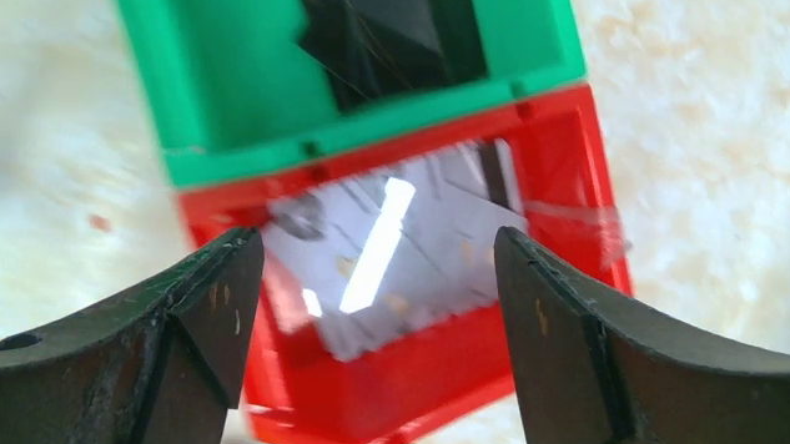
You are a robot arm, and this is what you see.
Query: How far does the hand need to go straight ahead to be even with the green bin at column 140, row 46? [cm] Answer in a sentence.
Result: I'd say 9.9cm.
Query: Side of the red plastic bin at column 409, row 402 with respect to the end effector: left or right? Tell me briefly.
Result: Right, I think.
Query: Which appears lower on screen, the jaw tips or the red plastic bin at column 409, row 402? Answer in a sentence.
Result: In the image, the red plastic bin at column 409, row 402 appears lower than the jaw tips.
